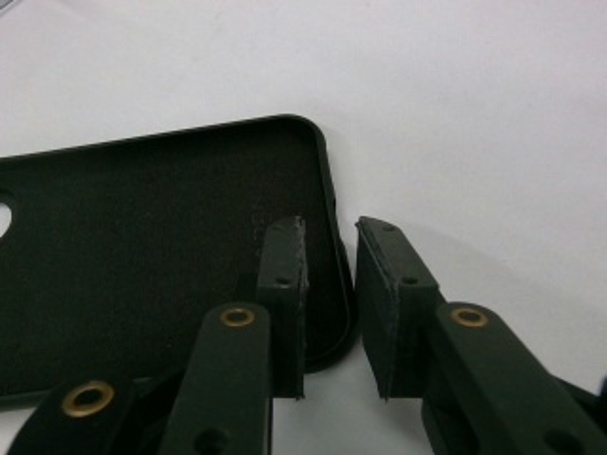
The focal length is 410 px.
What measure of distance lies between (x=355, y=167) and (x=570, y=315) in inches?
2.80

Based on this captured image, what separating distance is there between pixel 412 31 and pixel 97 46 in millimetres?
132

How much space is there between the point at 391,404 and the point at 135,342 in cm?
6.9

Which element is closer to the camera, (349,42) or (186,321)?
(186,321)

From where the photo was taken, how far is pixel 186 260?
0.121 metres

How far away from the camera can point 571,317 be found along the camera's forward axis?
10.5cm

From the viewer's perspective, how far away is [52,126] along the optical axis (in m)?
0.156

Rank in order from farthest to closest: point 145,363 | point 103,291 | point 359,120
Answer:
point 359,120 → point 103,291 → point 145,363

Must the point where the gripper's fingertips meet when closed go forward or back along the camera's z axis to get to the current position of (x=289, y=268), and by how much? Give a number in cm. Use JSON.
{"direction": "back", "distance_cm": 3.7}

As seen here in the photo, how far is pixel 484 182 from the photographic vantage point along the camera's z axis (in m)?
0.125

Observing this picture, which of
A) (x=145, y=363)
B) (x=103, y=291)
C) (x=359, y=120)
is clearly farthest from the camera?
(x=359, y=120)

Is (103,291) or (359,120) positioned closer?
(103,291)

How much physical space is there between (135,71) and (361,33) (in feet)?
0.302

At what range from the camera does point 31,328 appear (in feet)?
0.377

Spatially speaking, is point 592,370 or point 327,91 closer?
point 592,370

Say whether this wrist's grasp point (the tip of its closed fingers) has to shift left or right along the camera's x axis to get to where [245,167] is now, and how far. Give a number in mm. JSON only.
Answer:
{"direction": "left", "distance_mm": 25}

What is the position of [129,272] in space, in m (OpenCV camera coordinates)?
(-0.051, 0.013, 0.121)

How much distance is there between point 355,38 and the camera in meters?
0.161

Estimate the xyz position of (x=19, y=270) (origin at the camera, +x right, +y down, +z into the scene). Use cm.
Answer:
(-8.8, 1.3, 12.5)

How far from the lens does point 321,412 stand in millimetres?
100

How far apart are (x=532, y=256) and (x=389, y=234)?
0.050m

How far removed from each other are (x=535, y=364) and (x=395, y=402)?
50mm

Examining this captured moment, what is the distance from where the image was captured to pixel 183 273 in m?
0.119

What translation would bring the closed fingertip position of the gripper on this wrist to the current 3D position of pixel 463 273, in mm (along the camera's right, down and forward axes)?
(37, 6, 0)

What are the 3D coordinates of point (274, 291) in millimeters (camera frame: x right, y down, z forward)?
(-5, 11, 70)

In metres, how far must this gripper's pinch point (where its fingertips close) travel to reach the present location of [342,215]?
0.017

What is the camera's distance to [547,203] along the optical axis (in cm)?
12.0
